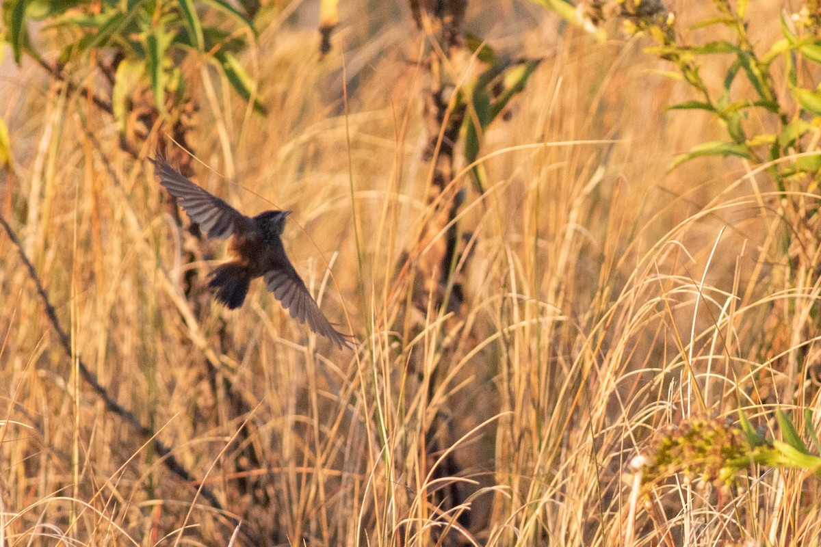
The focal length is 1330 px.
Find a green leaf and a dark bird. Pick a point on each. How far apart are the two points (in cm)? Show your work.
Green leaf: pixel (156, 70), depth ~ 96.1 cm
Dark bird: pixel (249, 253), depth ~ 89.6 cm
Difference in the image plane ~ 15.3 cm
Depth difference = 96.1 - 89.6 = 6.5 cm
Straight-line distance = sqrt(difference in the image plane**2 + depth difference**2) = sqrt(15.3**2 + 6.5**2) = 16.6 cm
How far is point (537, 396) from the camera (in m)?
1.05
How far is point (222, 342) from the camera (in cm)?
114.9
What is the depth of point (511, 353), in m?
1.08
